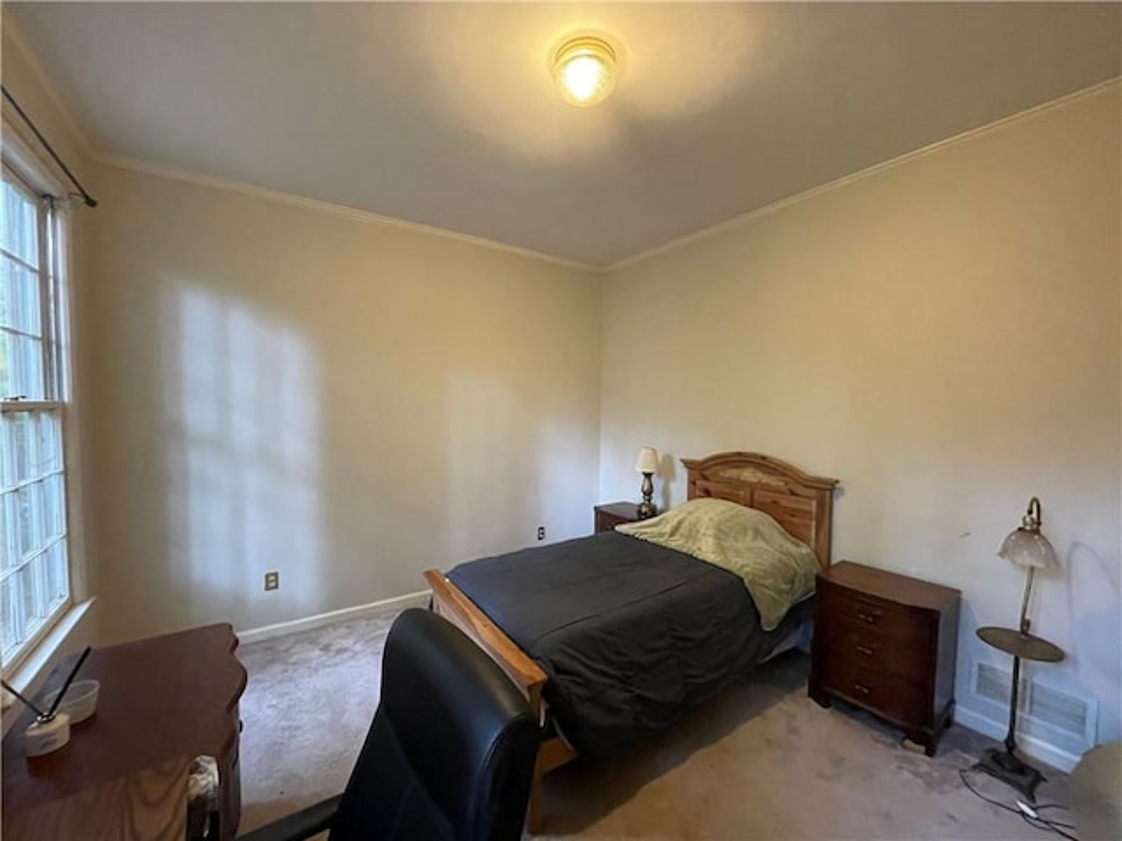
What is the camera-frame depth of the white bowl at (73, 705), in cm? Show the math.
Opposite edges: (41, 708), (98, 681)
Actual span across the line of sight: about 15.5 cm
Span in pixels = sqrt((98 - 41)^2 + (708 - 681)^2) = 63 px
Focal length: about 490 px
Distance = focal length * actual span / span in pixels = 490 * 15.5 / 63 = 120.6 cm
